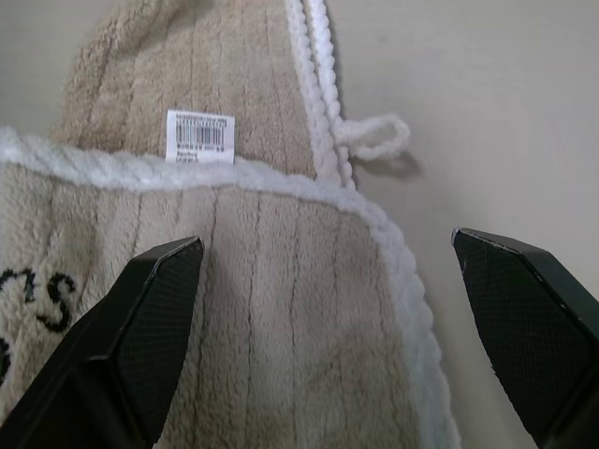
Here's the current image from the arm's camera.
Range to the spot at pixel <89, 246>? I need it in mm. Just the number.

101

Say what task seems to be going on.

handling a cloth

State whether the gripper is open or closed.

open

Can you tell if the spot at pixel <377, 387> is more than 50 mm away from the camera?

Yes.

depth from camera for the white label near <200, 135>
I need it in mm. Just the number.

129

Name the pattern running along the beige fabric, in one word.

stripes

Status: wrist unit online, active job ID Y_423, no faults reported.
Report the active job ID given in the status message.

Y_423

